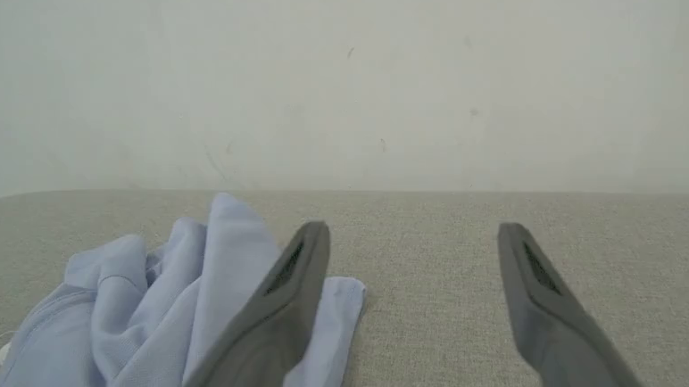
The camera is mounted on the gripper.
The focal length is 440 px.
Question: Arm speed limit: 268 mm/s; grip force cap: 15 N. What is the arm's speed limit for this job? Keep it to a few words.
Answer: 268 mm/s

Question: which one is more distant the garment at column 133, row 342 or pixel column 263, row 44
Answer: pixel column 263, row 44

Question: between pixel column 64, row 341 and pixel column 153, row 19 which is further from camera
Answer: pixel column 153, row 19

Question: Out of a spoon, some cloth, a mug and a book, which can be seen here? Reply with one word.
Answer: Cloth

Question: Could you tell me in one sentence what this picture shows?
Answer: Two grey gripper fingers reach over a grey-beige surface with a crumpled light blue fabric item on the left and a pale wall behind.

Question: Which has the larger depth value, pixel column 236, row 222 or pixel column 302, row 269?
Answer: pixel column 236, row 222

Question: the depth at pixel column 475, row 238, in centimetres? Leave out the unit.
Answer: 36.9

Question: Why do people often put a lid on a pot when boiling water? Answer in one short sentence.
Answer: A lid traps heat so the water boils faster.

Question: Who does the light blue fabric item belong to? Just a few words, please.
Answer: Can't tell from the photo.

